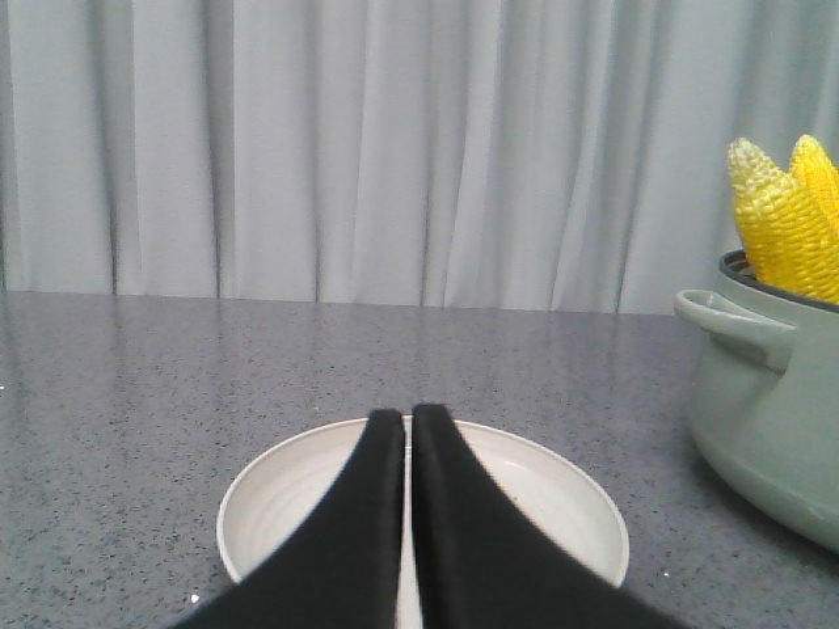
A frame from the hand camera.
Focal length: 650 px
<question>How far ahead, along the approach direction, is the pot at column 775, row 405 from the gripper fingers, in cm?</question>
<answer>18.7</answer>
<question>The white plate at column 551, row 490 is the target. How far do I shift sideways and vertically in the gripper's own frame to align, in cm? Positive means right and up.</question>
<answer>[8.3, -16.9]</answer>
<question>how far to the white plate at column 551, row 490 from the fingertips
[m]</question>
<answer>0.271</answer>
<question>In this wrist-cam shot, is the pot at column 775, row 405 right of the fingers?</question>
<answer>yes</answer>
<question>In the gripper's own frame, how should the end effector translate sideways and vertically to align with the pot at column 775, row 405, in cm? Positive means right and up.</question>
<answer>[19.2, -10.9]</answer>
